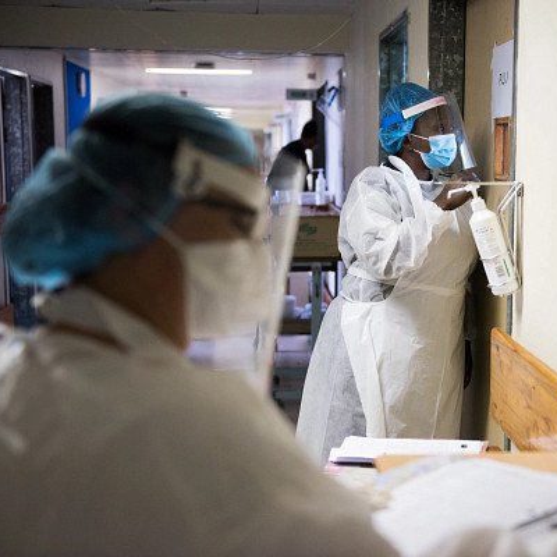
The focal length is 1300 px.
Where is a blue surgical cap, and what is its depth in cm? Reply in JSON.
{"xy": [110, 185], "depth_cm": 136.8}
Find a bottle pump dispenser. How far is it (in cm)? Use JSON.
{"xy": [490, 244], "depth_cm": 243.7}
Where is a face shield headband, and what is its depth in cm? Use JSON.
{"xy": [412, 112], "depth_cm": 280.7}
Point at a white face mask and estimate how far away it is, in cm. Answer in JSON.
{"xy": [226, 286], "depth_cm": 144.2}
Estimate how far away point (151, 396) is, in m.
1.32
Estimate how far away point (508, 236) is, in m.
2.53
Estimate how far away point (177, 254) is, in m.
1.41
